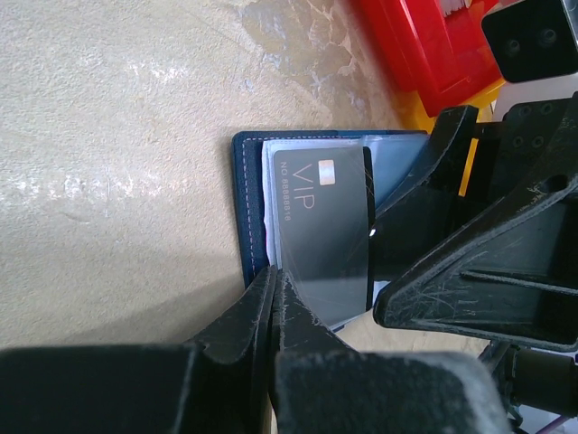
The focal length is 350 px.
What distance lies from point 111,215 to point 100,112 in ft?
0.105

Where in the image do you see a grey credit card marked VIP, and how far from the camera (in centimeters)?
(322, 231), 16.0 centimeters

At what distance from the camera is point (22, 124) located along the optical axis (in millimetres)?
93

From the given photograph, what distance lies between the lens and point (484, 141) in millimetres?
194

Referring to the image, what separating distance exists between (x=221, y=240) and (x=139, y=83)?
0.204 ft

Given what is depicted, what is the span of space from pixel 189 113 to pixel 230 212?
0.134 feet

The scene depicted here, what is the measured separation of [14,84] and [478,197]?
8.04 inches

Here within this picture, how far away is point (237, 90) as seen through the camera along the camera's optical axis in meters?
0.146

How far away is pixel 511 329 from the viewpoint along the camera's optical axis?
0.138 meters

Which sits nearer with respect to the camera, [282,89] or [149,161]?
[149,161]

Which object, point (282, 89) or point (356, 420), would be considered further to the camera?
point (282, 89)

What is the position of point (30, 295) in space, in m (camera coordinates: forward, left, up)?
(0.094, 0.071, -0.020)

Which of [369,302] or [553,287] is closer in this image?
[553,287]

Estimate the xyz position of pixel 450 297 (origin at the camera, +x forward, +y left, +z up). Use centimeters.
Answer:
(13.2, -5.8, -2.9)

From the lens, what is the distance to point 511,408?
0.394m

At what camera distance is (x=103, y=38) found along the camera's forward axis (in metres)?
0.109

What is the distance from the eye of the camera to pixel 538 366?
1.254ft

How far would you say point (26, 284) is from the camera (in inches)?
3.66
